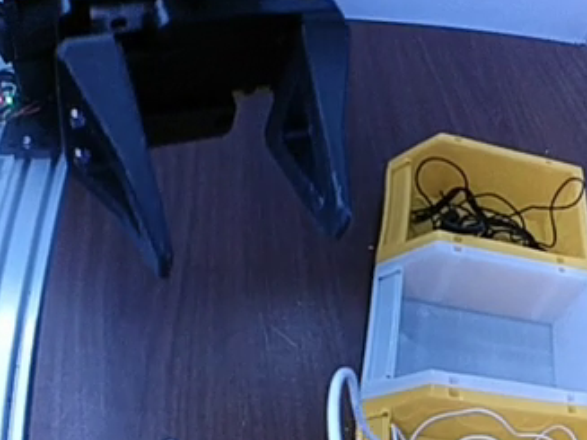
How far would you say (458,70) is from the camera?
725mm

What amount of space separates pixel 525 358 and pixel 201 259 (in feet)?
0.95

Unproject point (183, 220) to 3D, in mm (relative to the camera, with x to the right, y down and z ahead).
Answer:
(-99, -1, 548)

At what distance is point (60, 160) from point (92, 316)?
18.5cm

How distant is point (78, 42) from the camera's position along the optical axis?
0.19m

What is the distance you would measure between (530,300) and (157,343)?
310mm

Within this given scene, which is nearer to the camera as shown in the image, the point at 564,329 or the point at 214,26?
the point at 214,26

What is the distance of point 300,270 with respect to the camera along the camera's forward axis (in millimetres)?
525

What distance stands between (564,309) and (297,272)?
0.767ft

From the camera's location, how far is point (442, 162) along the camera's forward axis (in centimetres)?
54.4

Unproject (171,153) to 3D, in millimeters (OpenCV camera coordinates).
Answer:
(-121, -66, 597)

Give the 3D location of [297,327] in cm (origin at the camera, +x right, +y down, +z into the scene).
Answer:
(0.3, 8.7, 49.1)

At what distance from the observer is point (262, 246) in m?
0.54

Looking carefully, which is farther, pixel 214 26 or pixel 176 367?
pixel 176 367

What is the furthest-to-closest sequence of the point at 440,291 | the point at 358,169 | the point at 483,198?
the point at 358,169 > the point at 483,198 > the point at 440,291

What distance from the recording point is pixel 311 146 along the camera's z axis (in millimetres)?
233

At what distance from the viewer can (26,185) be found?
559 millimetres

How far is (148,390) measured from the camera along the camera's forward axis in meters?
0.45

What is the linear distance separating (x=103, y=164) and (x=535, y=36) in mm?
832

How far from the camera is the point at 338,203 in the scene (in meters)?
0.20

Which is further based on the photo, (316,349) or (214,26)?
(316,349)

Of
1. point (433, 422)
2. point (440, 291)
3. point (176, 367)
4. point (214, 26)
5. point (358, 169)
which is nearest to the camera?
point (214, 26)

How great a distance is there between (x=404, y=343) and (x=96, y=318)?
25.6cm
